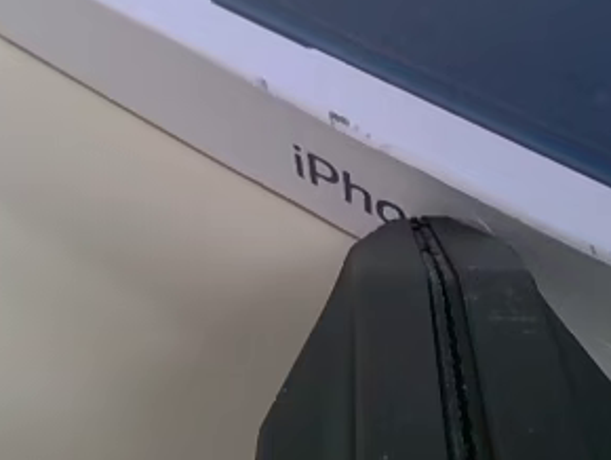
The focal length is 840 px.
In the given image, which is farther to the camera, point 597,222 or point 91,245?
point 91,245

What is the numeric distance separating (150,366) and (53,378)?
0.040 ft

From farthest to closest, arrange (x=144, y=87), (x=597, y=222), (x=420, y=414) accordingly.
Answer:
(x=144, y=87)
(x=597, y=222)
(x=420, y=414)

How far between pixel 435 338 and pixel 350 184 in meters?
0.037

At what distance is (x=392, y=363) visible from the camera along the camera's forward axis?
0.216 feet

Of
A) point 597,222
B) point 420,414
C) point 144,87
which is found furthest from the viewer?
point 144,87

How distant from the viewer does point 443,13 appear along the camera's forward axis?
0.330ft

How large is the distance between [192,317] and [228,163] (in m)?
0.024

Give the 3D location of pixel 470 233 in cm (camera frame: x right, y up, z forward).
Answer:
(1.8, 0.0, 8.7)

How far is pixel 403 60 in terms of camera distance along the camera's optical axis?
0.316 ft

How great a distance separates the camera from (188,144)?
13.2 cm

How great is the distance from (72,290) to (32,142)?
1.22 inches

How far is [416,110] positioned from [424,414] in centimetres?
4.1

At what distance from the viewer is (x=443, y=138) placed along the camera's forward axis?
9.0 centimetres

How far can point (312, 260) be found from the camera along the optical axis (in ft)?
0.391

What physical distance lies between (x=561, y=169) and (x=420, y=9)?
1.12 inches

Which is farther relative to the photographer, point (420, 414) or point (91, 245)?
point (91, 245)

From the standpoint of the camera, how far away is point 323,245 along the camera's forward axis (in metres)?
0.121

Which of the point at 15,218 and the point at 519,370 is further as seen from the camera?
the point at 15,218

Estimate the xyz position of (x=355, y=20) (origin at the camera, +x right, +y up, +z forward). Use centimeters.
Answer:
(0.6, 2.6, 10.0)

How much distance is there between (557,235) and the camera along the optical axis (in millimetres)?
83

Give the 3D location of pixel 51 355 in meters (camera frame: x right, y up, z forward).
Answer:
(-0.033, -0.016, 0.110)

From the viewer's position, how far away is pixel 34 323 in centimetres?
11.3
